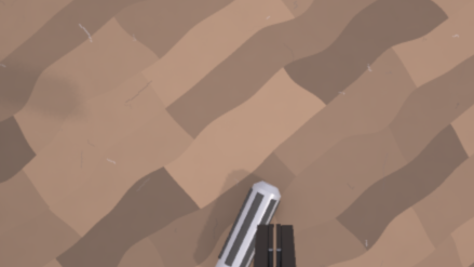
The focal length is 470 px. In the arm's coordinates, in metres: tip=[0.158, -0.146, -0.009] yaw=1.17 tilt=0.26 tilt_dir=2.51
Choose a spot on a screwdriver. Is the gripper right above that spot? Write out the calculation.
Screwdriver: pixel (244, 234)
Where the gripper would land: (266, 207)
Offset right in the picture ≈ -0.011 m
Offset up in the picture ≈ -0.013 m
Picture right, in the arm's axes = (cos(yaw), sin(yaw)) = (cos(1.17), sin(1.17)) = (0.390, 0.921)
Picture up, in the arm's axes = (-sin(yaw), cos(yaw)) = (-0.921, 0.390)
Move = offset right × picture right + offset up × picture up = -0.011 × (0.390, 0.921) + (-0.013) × (-0.921, 0.390) = (0.008, -0.015) m
Goal = tip + move = (0.158, -0.146) + (0.008, -0.015) = (0.166, -0.161) m
Distance to move = √(0.008² + (-0.015)²) = 0.017 m
Lined up (within 0.02 m)? 0.017 < 0.02, so yes
